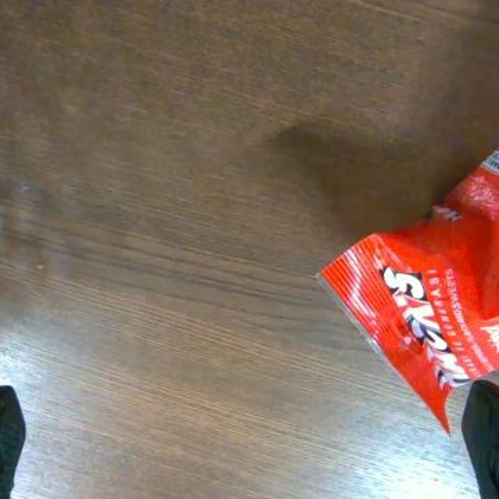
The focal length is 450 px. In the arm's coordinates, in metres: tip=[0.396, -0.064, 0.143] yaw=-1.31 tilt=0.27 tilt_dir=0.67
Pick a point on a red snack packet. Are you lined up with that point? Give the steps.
Red snack packet: at (456, 289)
Spot straight below the gripper: (275, 255)
Gap right in the image ≈ 0.075 m
Gap up in the image ≈ 0.002 m
Image right, in the arm's axes = (cos(yaw), sin(yaw)) = (cos(-1.31), sin(-1.31)) = (0.258, -0.966)
Image up, in the arm's axes = (-sin(yaw), cos(yaw)) = (0.966, 0.258)
Move = gap right × image right + gap up × image up = 0.075 × (0.258, -0.966) + 0.002 × (0.966, 0.258) = (0.021, -0.072) m
New position = tip + move = (0.396, -0.064) + (0.021, -0.072) = (0.417, -0.136) m
Length of the move = √(0.021² + (-0.072)²) = 0.075 m
Lined up (within 0.02 m)? 0.075 ≥ 0.02, so no
